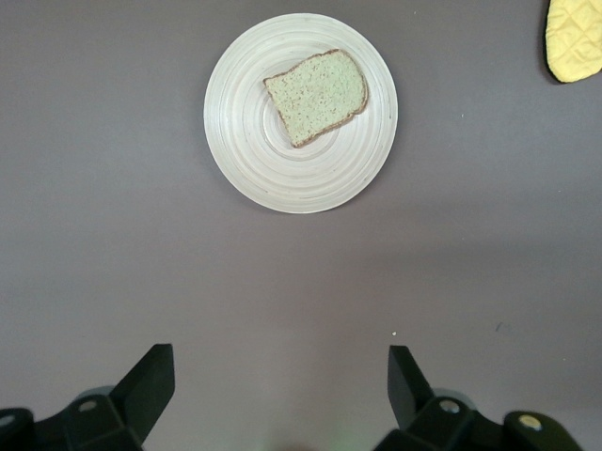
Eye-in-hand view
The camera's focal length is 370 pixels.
Okay, the spot at (x=82, y=346) versus the bread at (x=317, y=94): which one's closer to the camera?
1: the spot at (x=82, y=346)
2: the bread at (x=317, y=94)
=> 2
From the bread at (x=317, y=94), how far is the spot at (x=306, y=98)? A rough figure will do.
=> 2 cm.
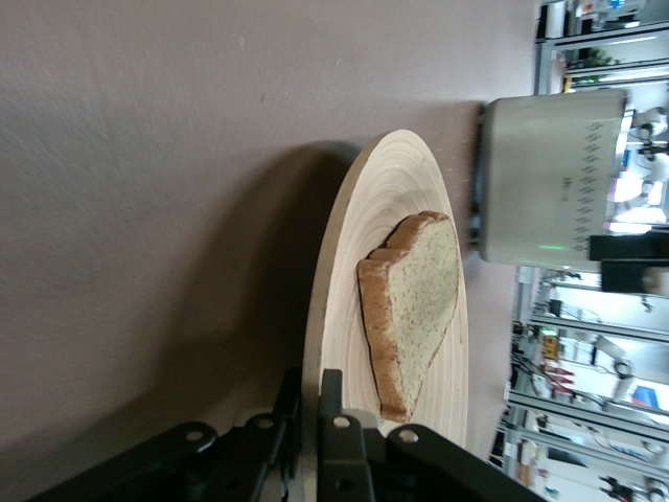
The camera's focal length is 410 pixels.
Okay, the spot at (x=297, y=272) versus the spot at (x=85, y=218): which one's closer to the camera?
1: the spot at (x=297, y=272)
2: the spot at (x=85, y=218)
=> 2
From the plate at (x=355, y=241), how far is the spot at (x=392, y=167)?
1: 6 cm
2: 10 cm
3: 3 cm
=> 1
